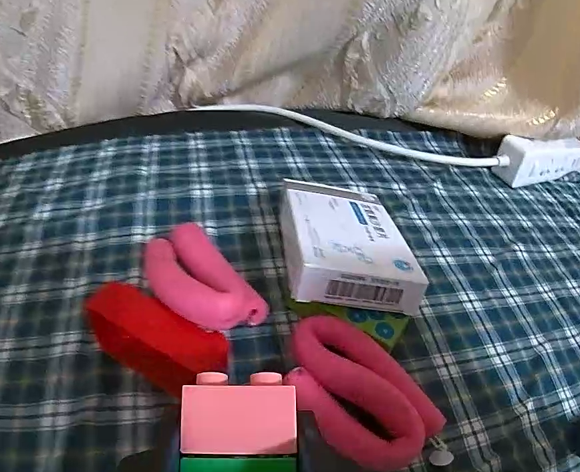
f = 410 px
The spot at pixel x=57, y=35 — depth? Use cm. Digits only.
29.1
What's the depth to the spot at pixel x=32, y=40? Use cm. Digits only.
28.3
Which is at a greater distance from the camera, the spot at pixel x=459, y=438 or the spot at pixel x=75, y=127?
spot at pixel x=75, y=127
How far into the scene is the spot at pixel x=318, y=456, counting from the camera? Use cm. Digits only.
8.7
